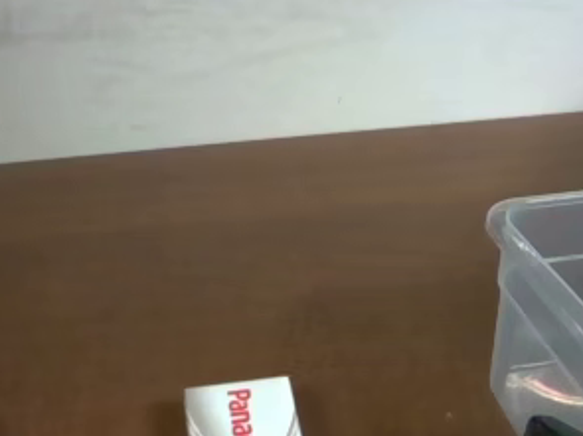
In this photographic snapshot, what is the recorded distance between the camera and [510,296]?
0.960 ft

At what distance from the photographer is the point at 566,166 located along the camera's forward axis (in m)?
0.563

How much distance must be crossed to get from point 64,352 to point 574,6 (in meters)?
0.536

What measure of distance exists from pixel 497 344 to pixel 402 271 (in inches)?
4.54

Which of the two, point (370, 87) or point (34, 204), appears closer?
point (34, 204)

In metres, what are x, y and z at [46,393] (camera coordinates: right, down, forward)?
(-0.131, 0.094, 0.328)

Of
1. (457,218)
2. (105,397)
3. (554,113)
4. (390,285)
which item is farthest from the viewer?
(554,113)

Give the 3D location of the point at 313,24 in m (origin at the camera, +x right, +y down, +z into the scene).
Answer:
(0.017, -0.172, 0.579)

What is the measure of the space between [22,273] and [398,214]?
0.276m

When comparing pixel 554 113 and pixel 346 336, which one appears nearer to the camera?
pixel 346 336

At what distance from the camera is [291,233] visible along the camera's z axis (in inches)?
18.46

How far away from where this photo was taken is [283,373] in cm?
34.5

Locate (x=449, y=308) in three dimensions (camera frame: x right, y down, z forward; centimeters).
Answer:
(9.2, 5.4, 39.5)

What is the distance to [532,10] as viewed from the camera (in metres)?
0.610

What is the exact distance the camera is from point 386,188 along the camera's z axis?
53.0 centimetres

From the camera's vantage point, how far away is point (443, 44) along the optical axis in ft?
2.003

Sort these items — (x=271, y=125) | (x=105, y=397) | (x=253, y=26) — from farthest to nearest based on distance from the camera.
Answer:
(x=271, y=125)
(x=253, y=26)
(x=105, y=397)

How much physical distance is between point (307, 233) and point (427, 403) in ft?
0.562

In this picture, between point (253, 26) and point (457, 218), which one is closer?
point (457, 218)

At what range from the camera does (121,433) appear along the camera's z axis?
306mm

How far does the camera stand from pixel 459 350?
1.193 feet

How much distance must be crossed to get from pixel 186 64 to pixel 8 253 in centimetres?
23.6

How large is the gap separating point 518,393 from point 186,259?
22.5 cm
